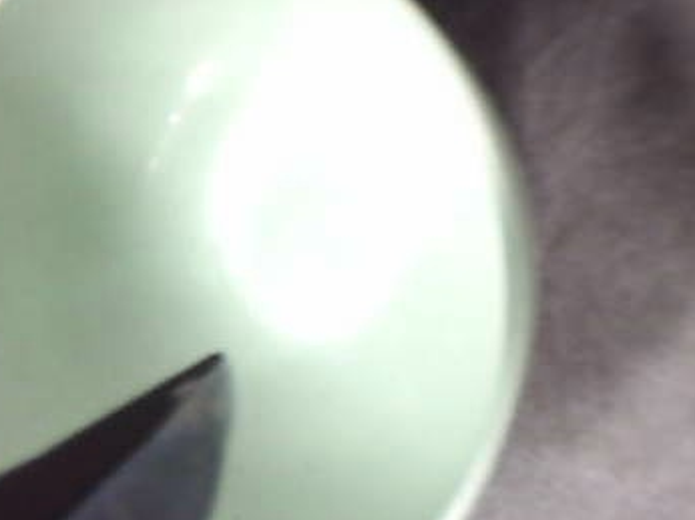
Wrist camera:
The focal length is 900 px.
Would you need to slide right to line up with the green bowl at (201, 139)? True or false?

false

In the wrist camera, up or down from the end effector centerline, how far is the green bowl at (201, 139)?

0.7 cm up

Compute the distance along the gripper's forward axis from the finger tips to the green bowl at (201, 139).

9.7 cm

